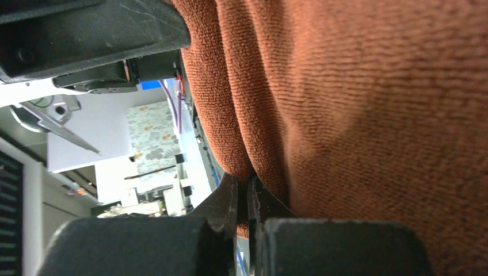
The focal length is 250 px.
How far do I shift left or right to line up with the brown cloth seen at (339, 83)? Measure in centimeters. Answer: right: 2.8
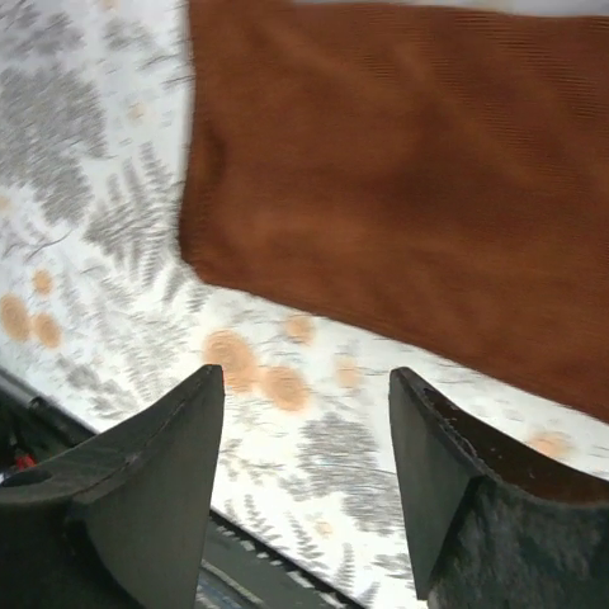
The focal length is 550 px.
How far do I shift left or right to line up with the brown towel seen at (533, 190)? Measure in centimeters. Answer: right: 9.2
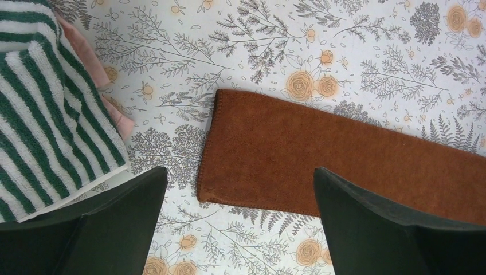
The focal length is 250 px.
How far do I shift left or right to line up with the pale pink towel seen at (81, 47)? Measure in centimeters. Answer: left: 16.7
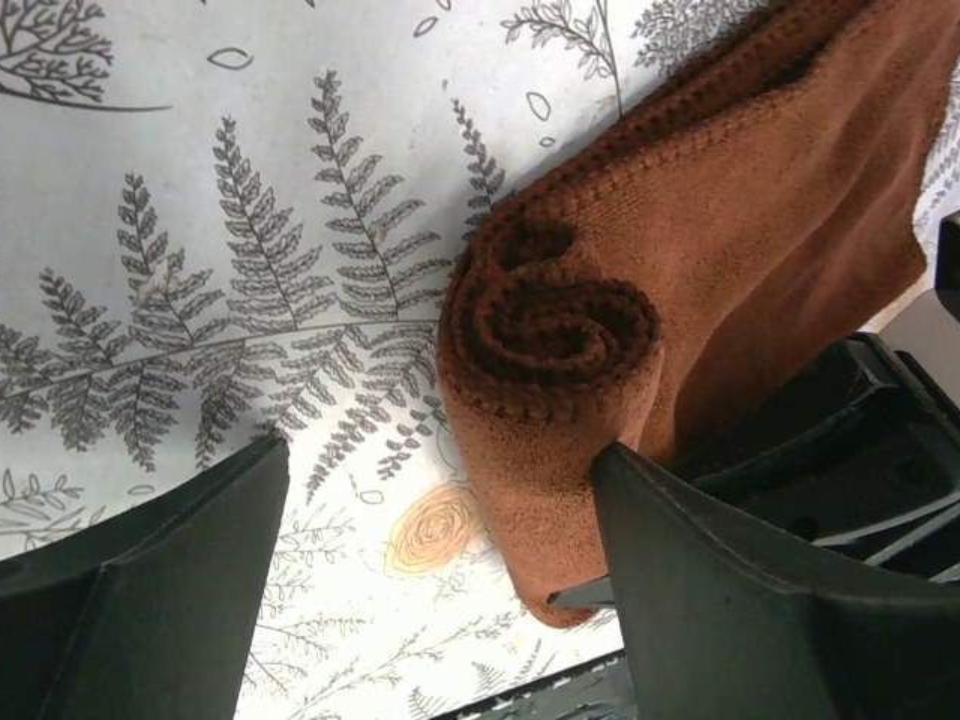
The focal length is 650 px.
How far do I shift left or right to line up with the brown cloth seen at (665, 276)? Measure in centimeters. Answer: right: 6.3
